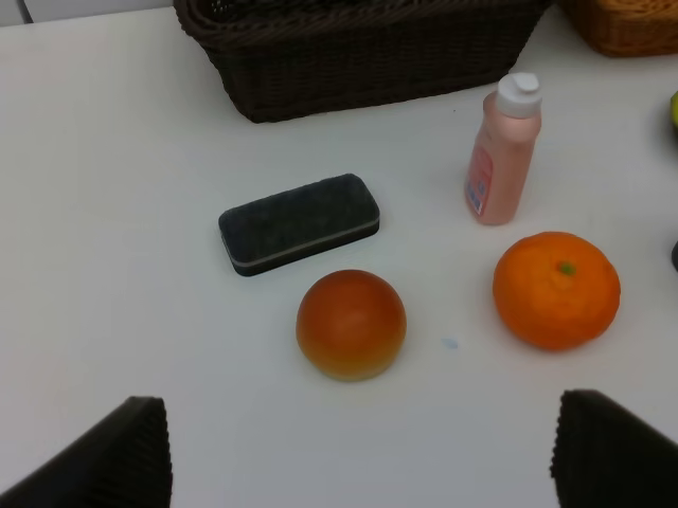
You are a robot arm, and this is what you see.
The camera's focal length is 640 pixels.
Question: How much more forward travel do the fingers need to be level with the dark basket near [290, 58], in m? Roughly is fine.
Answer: About 0.36 m.

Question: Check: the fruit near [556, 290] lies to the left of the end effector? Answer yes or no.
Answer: No.

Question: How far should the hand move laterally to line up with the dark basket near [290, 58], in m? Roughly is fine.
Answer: 0.04 m to the left.

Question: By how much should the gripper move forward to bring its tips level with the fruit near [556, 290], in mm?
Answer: About 213 mm.

